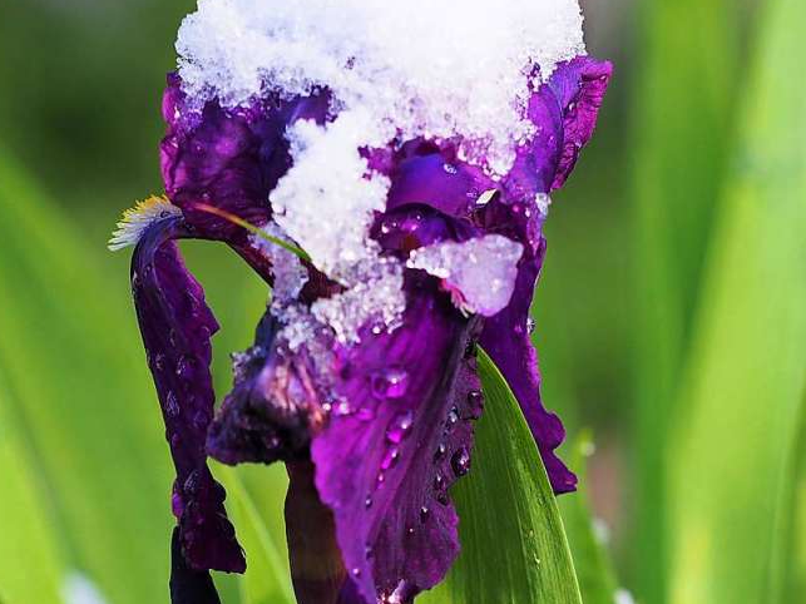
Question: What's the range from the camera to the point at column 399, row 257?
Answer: 273 millimeters

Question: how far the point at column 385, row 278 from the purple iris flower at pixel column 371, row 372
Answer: 12 millimeters

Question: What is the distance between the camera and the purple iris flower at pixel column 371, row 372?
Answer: 270 millimeters

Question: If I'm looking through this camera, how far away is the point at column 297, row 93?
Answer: 275 millimeters

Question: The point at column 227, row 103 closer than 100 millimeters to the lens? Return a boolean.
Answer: False

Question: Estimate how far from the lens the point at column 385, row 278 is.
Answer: 270 millimeters

